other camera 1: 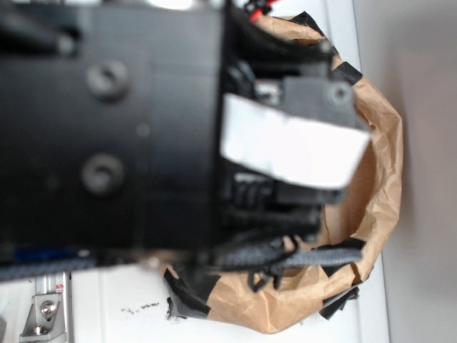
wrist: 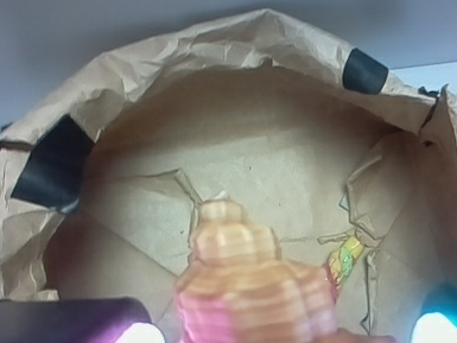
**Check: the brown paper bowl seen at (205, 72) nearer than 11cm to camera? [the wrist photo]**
No

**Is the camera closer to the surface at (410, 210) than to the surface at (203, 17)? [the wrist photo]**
No

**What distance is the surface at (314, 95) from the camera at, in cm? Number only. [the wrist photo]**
26.2

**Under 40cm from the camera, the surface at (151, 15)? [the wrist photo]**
Yes

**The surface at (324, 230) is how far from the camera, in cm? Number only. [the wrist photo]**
25.5

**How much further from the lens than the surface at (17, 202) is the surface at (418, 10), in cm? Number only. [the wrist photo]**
5.3

